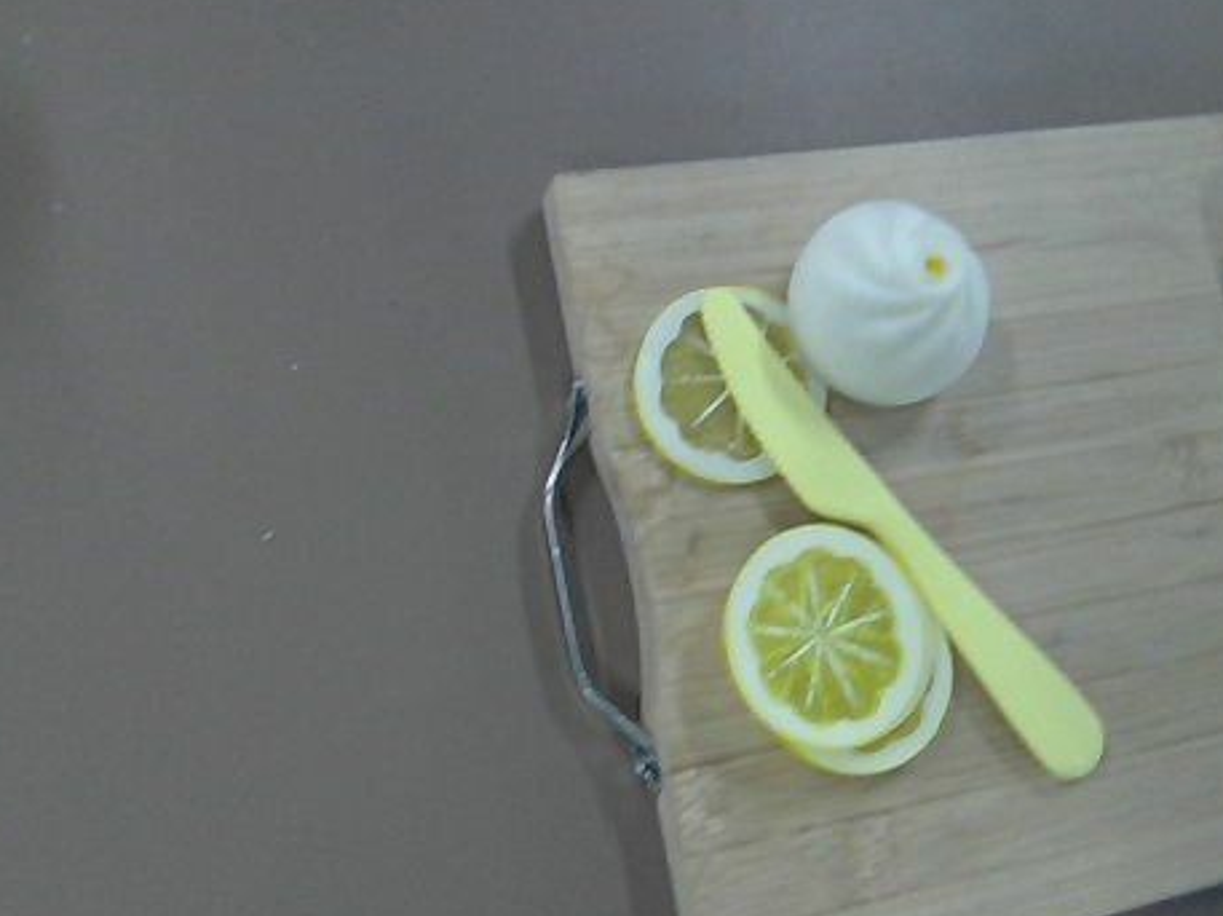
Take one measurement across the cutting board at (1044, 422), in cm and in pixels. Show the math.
True size ≈ 24.0 cm
Opposite edges: (990, 137), (1136, 902)
Size in the image = sqrt((1136 - 990)^2 + (902 - 137)^2) = 779 px
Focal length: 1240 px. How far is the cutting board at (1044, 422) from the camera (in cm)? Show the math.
Depth = focal length * true size / size in the image = 1240 * 24.0 / 779 = 38.2 cm
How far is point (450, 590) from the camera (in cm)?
34.4
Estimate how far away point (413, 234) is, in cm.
36.6
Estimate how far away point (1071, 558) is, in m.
0.375
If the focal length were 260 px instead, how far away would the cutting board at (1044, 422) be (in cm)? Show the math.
Depth = focal length * true size / size in the image = 260 * 24.0 / 779 = 8.0 cm
